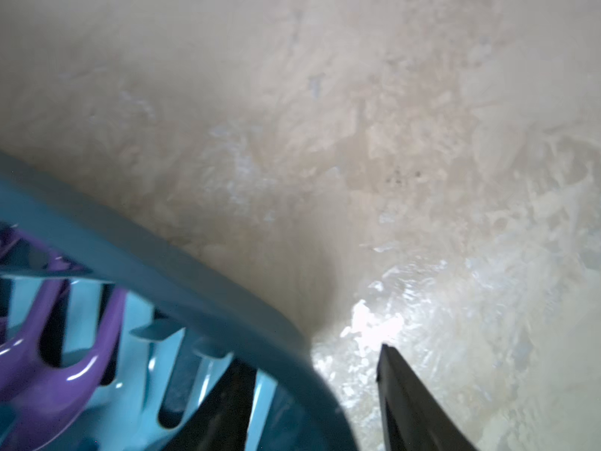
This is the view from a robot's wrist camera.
What's the distance from my viewpoint to point (34,318), in cm? No need to be exact. 12 cm.
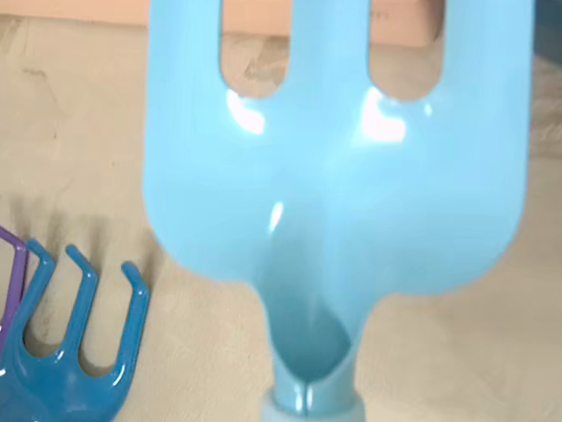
What's the distance from my viewpoint to point (488,224), in cm? No need to be exact. 8 cm.
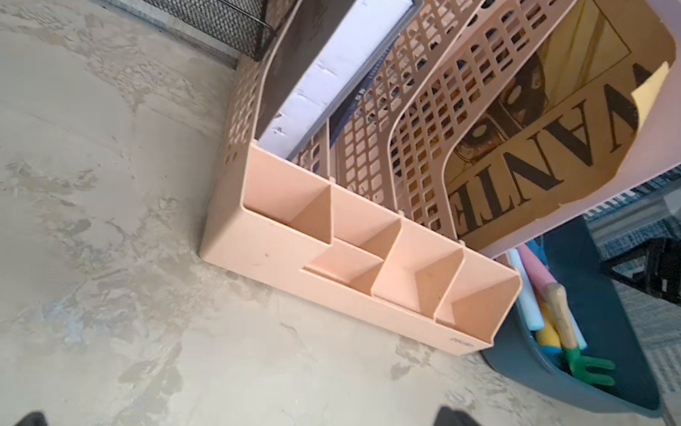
What's the distance from my viewpoint to point (49,225), in cm? No need to be exact. 27 cm.
